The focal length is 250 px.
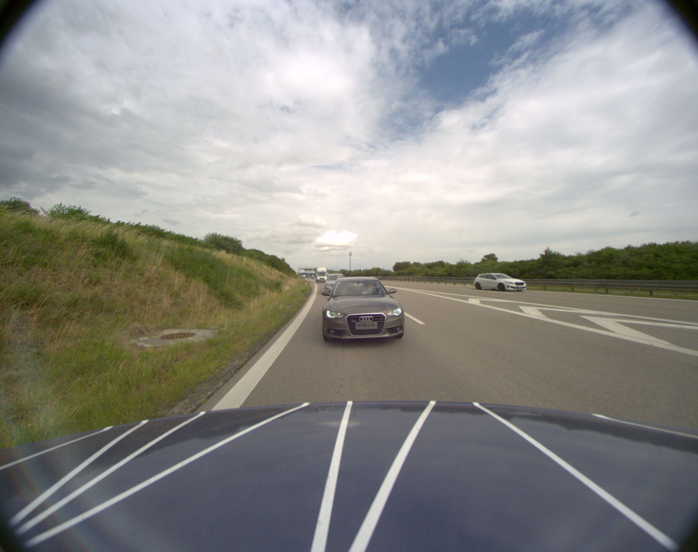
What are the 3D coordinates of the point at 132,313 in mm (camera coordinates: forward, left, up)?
(7834, 6966, -1121)

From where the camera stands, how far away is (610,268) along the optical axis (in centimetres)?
3117

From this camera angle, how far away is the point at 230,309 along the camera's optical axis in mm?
13014

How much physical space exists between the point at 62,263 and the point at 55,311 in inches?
111

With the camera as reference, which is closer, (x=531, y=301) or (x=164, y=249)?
(x=531, y=301)

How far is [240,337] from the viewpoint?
5912 millimetres

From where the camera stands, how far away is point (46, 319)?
572 centimetres

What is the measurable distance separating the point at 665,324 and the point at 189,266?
62.4 feet

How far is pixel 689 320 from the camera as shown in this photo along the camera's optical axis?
7517 millimetres

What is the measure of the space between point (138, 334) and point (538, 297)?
62.1 ft

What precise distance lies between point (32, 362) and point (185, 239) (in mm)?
32232

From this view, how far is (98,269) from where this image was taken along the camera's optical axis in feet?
28.9

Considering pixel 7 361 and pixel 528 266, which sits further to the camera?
pixel 528 266

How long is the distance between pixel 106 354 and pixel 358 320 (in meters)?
5.21

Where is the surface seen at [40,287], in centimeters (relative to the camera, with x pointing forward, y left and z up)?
(641, 810, -23)

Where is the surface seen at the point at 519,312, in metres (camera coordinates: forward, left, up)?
(9.53, -6.58, -1.30)

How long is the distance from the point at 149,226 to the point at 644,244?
59897mm

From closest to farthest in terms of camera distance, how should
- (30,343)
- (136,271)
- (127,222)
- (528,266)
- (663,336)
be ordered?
(30,343) < (663,336) < (136,271) < (127,222) < (528,266)

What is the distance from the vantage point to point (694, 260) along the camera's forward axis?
24839 mm

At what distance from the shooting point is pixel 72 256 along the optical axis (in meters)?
8.58

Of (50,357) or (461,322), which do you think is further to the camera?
(461,322)

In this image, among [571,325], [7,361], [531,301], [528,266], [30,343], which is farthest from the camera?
[528,266]

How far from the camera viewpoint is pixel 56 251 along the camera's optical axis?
7.98 m
